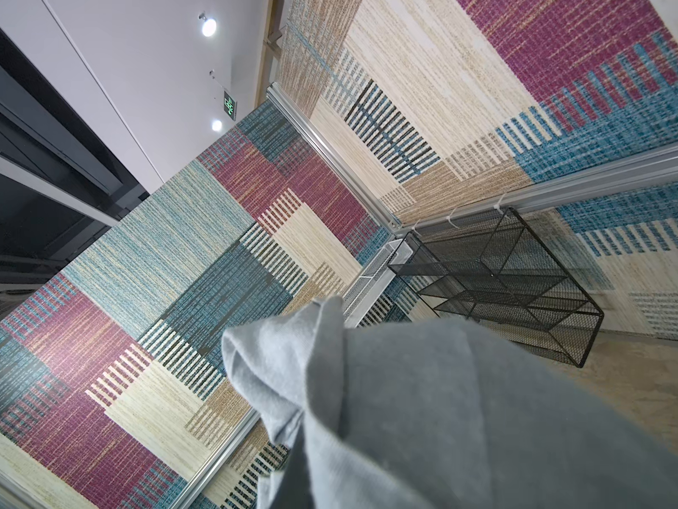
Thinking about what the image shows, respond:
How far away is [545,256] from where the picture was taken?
644mm

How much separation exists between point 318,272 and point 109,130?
7.295 feet

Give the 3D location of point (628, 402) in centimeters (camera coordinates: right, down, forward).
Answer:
(51.6, 24.8, 54.3)

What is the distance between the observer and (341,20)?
1.714 feet

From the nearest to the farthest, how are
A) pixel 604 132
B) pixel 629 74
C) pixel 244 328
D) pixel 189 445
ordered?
pixel 244 328 → pixel 629 74 → pixel 604 132 → pixel 189 445

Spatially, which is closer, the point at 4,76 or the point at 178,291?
the point at 178,291

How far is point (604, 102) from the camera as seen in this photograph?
391mm

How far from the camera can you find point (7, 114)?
5.996ft

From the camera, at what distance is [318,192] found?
85.3 cm

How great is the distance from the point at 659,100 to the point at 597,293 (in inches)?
15.53

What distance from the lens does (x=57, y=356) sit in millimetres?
591

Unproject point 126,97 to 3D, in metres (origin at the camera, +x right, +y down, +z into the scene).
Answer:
(-1.495, -1.031, 1.913)

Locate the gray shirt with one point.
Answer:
(450, 419)

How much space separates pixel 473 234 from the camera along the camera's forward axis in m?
0.638

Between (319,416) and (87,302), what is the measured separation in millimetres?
785

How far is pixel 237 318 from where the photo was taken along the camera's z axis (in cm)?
73.7

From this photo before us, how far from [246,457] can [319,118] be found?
0.854 meters

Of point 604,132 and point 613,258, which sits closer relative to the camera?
point 604,132
